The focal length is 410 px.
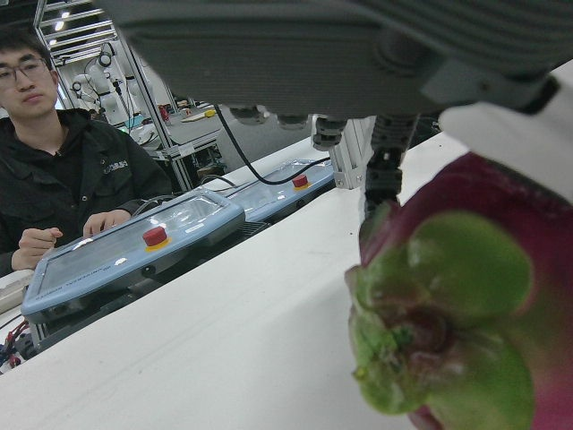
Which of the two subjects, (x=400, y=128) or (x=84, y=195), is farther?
(x=84, y=195)

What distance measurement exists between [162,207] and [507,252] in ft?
2.225

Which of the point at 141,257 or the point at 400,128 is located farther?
the point at 141,257

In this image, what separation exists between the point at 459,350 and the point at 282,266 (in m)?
0.324

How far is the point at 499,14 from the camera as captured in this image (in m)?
0.062

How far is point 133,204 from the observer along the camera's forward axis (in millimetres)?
1111

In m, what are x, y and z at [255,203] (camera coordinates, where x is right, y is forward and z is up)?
(-0.062, 0.787, 0.018)

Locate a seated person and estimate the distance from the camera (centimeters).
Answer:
(54, 179), 103.2 centimeters

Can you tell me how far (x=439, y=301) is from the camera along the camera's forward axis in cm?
10.5

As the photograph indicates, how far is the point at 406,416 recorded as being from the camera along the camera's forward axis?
222mm

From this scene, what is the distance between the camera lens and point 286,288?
38.1 centimetres

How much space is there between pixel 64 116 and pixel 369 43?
1218 mm

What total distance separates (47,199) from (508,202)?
112.8 cm

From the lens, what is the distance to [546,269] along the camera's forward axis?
0.095 m

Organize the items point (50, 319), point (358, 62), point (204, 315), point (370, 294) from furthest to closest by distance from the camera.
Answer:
point (50, 319)
point (204, 315)
point (370, 294)
point (358, 62)

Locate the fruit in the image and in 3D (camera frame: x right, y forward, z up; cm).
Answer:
(466, 314), at (4.4, 10.2, -2.5)

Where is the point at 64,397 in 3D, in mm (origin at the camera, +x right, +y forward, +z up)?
(-178, 328, -146)

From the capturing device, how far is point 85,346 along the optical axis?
15.38 inches

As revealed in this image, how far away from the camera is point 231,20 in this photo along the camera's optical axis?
0.243 ft
